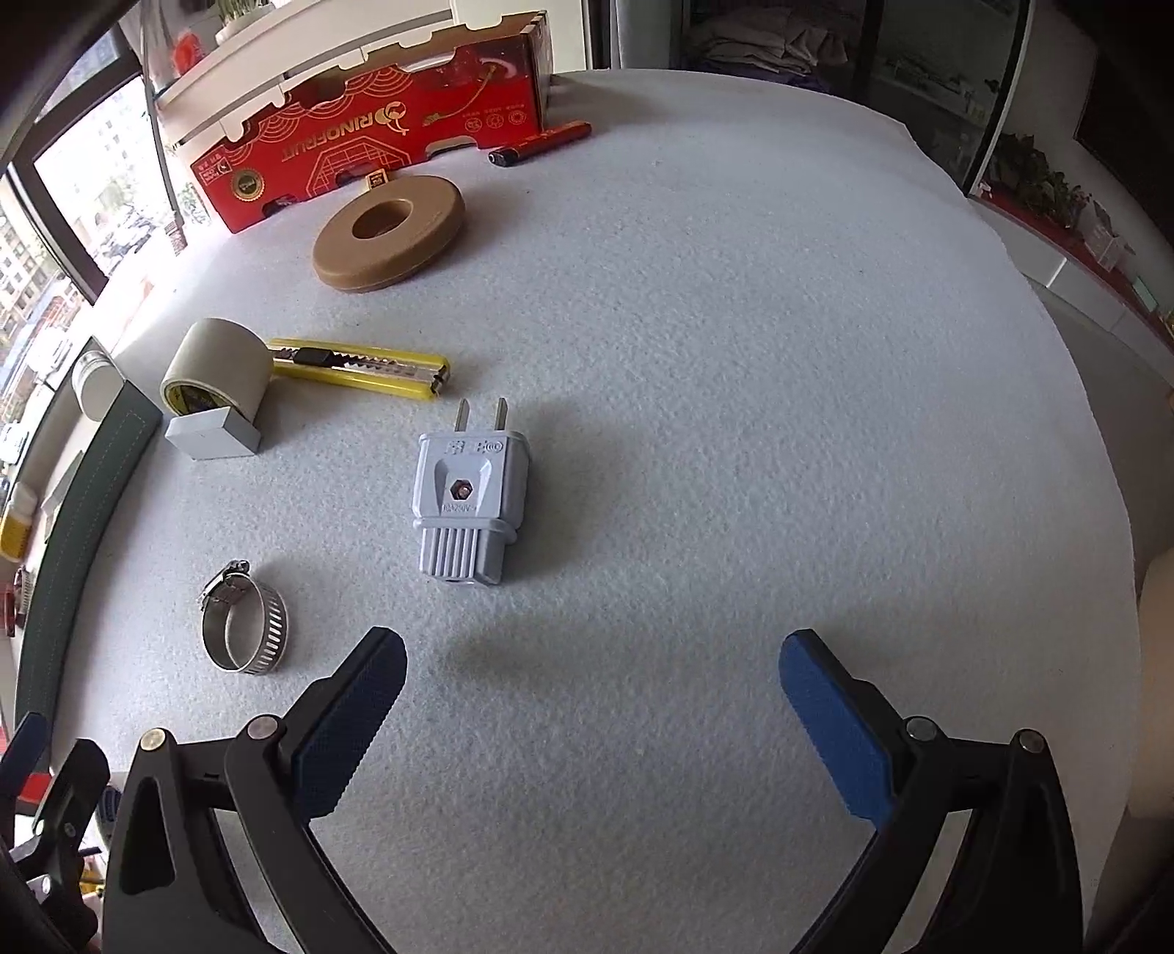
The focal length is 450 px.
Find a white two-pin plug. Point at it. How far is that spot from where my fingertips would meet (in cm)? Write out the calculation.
Where the fingertips would meet: at (596, 626), depth ≈ 12.9 cm
White two-pin plug: at (470, 475), depth ≈ 12.1 cm
Ahead = object depth - fingertip depth = 12.1 - 12.9 = -0.8 cm
Right of the fingertips ≈ -3.4 cm
Down from the fingertips ≈ -4.4 cm
Straight-line distance = √(ahead² + right² + down²) = √((-0.8)² + (-3.4)² + (-4.4)²) = 5.6 cm
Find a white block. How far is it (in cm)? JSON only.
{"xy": [218, 432], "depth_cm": 13.1}
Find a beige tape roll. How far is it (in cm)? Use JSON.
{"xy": [221, 365], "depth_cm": 12.3}
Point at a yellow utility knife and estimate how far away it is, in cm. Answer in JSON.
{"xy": [352, 365], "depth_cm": 15.1}
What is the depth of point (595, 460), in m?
0.139
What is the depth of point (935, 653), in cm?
10.7
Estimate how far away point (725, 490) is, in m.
0.133
